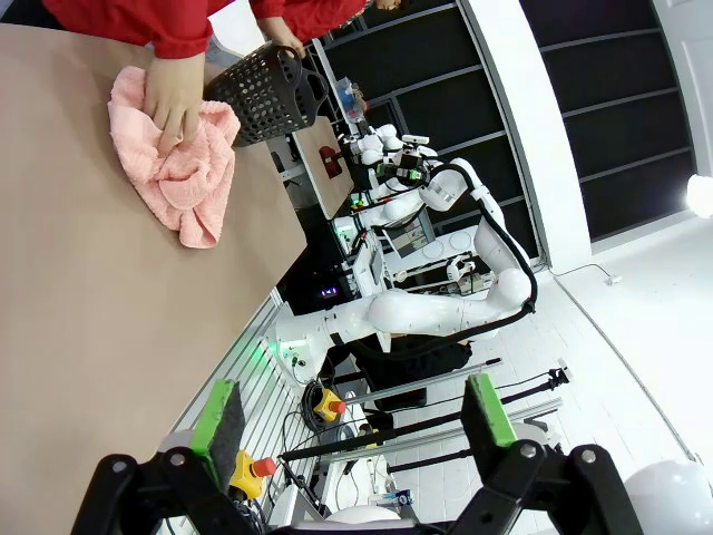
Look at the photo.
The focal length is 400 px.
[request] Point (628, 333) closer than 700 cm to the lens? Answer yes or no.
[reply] Yes
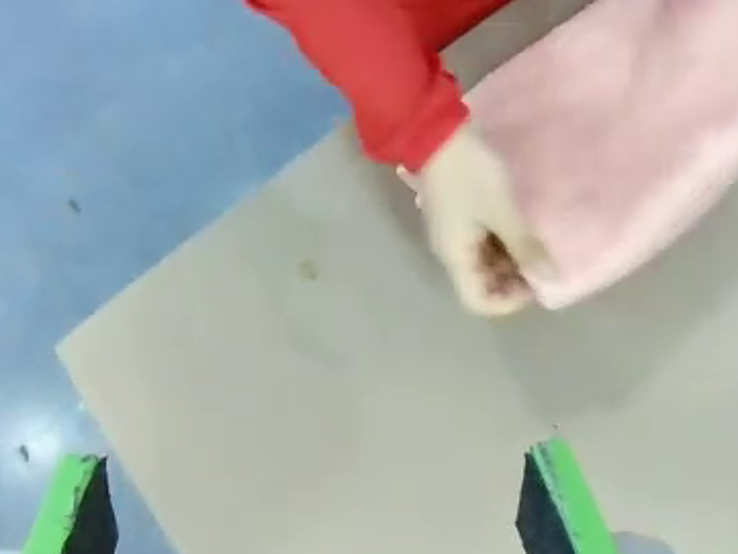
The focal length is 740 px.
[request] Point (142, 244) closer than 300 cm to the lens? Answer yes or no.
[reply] Yes
